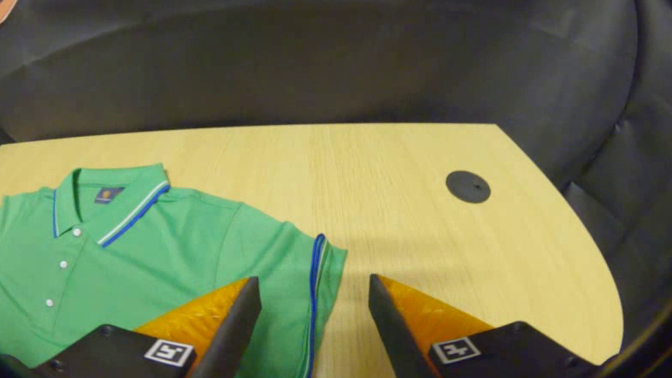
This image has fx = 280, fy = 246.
In this image, the depth of the green short-sleeved polo shirt seen at column 146, row 257 is roughly 7.5 in.
The z-distance from the camera to the pale wooden table seen at column 411, row 223 is 9.7 in.
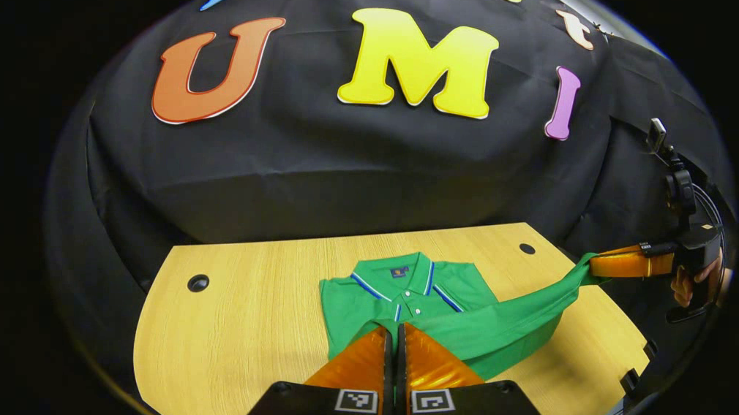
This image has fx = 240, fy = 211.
In this image, the depth of the green polo shirt seen at column 402, row 298 is roughly 15.3 in.
The z-distance from the camera to the wooden table seen at column 249, row 316 is 12.6 in.
